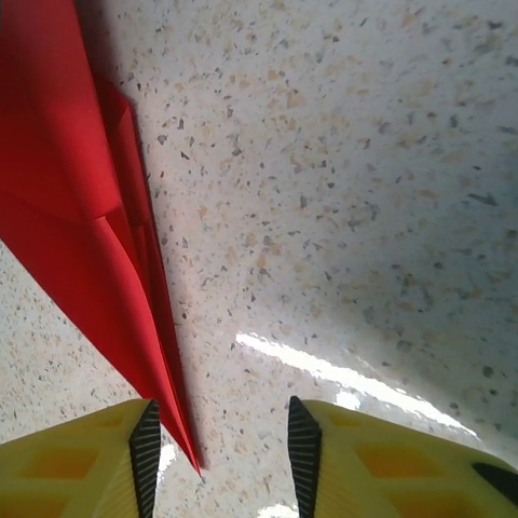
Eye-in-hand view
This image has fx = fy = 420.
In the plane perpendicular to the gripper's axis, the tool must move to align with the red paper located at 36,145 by 0.074 metres to the left and 0.041 metres up.
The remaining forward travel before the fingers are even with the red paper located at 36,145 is 0.101 metres.
